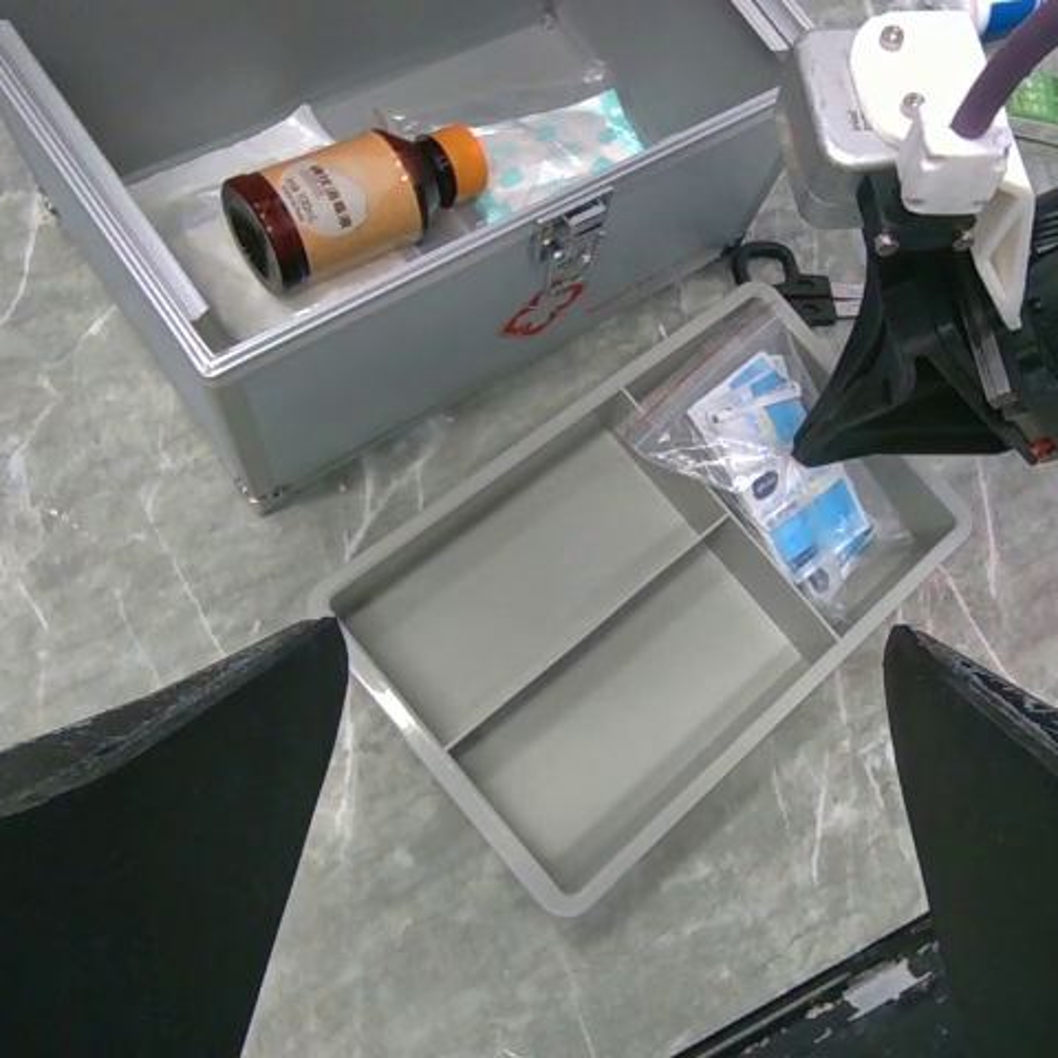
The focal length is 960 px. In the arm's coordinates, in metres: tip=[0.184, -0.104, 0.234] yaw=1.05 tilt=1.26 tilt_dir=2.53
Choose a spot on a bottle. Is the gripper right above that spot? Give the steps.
Bottle: pixel (344, 203)
Going straight down, the gripper lands at: (475, 784)
Gap right in the picture ≈ -0.069 m
Gap up in the picture ≈ 0.200 m
Picture right, in the arm's axes = (cos(yaw), sin(yaw)) = (cos(1.05), sin(1.05)) = (0.498, 0.867)
Picture up, in the arm's axes = (-sin(yaw), cos(yaw)) = (-0.867, 0.498)
Move = gap right × picture right + gap up × picture up = -0.069 × (0.498, 0.867) + 0.200 × (-0.867, 0.498) = (-0.208, 0.040) m
New position = tip + move = (0.184, -0.104) + (-0.208, 0.040) = (-0.024, -0.064) m
Distance to move = √((-0.208)² + 0.040²) = 0.212 m
Lined up (within 0.02 m)? 0.212 ≥ 0.02, so no
